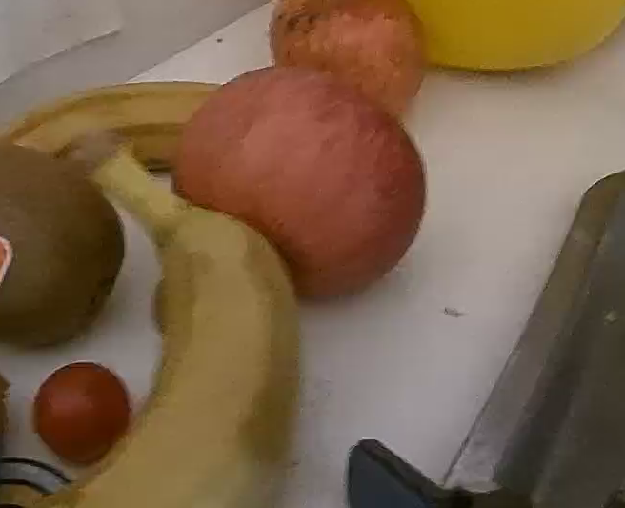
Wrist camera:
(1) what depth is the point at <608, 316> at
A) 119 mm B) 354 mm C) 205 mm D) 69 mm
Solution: C
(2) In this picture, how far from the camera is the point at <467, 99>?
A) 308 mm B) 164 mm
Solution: A
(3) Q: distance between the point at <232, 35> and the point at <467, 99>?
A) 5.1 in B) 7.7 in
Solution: A
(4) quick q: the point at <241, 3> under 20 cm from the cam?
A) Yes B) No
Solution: B
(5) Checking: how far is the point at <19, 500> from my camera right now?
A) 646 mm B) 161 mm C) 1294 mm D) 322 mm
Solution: B
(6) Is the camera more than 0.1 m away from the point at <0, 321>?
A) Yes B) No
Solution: A
